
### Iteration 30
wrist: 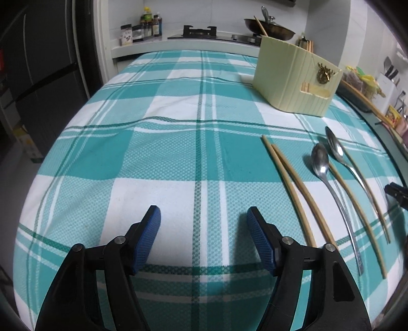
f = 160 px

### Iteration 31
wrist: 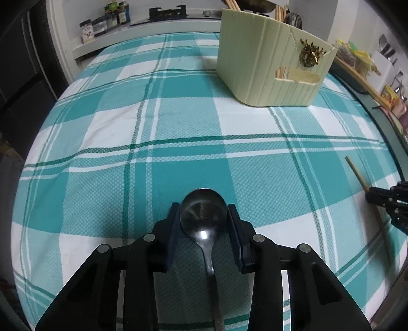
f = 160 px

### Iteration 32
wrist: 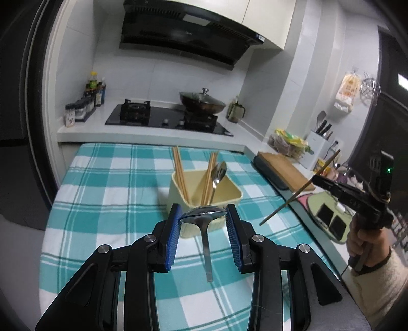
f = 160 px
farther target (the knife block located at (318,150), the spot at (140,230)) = the knife block located at (318,150)
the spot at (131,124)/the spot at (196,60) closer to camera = the spot at (131,124)
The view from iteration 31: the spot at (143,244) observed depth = 72 millimetres
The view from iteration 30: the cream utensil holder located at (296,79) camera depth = 194 millimetres
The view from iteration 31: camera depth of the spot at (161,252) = 73 millimetres
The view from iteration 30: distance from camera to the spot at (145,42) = 503 millimetres
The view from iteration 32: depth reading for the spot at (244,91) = 1246 millimetres
